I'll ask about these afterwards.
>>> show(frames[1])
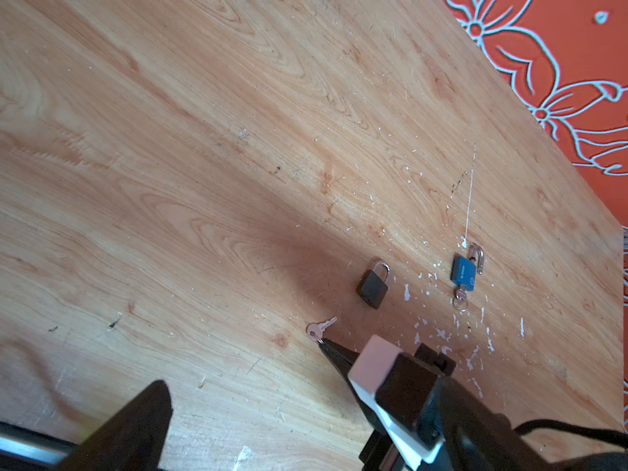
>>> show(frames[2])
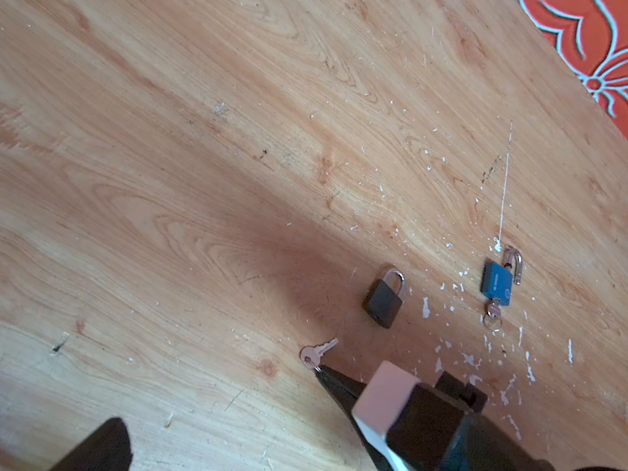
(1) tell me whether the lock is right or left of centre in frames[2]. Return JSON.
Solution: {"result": "right"}
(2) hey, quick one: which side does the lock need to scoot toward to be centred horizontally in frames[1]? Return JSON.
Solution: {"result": "left"}
